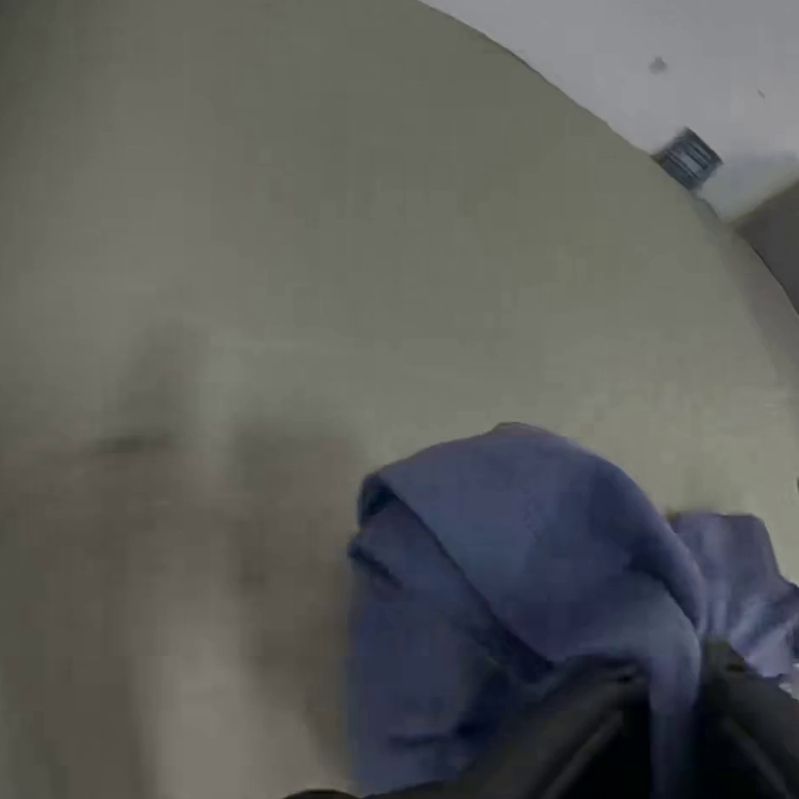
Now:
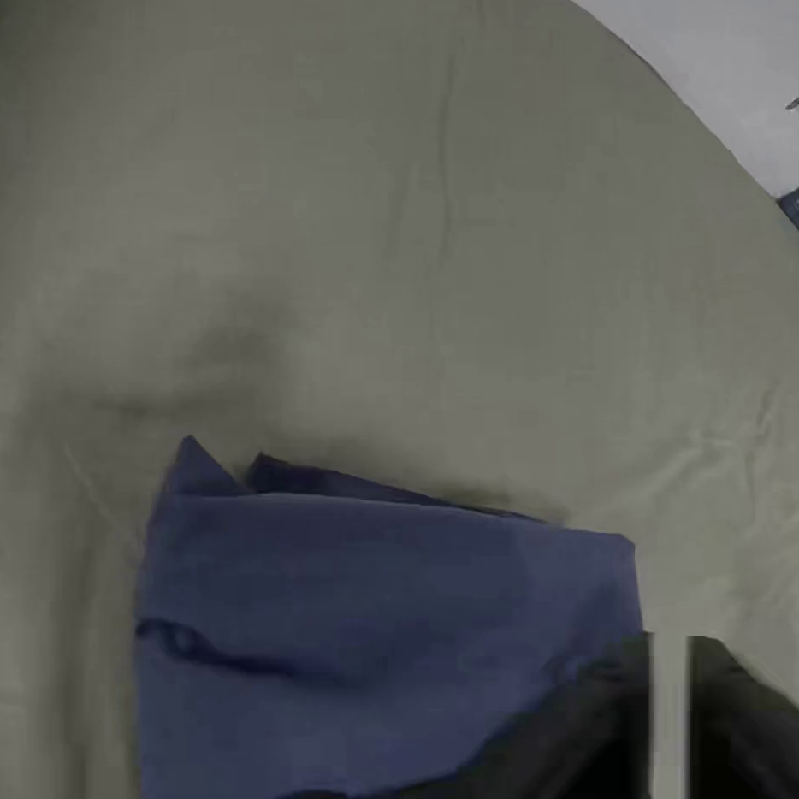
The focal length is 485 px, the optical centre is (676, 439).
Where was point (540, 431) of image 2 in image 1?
[465, 399]
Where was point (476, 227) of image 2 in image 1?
[381, 243]
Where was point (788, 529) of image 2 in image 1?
[705, 451]
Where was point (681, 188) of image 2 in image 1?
[556, 168]
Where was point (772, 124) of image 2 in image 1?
[639, 87]
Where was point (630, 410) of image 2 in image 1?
[539, 369]
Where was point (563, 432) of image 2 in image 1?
[484, 396]
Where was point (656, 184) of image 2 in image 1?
[532, 169]
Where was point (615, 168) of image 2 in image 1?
[491, 164]
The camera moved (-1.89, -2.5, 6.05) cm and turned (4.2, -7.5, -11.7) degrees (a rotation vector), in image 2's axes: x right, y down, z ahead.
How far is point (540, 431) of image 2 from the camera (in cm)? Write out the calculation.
Same point in image 1: (465, 399)
Lens distortion: too large to triangulate
Estimated depth: about 28.3 cm
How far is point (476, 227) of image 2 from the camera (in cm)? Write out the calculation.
Same point in image 1: (381, 243)
Lens distortion: too large to triangulate
Estimated depth: about 28.9 cm
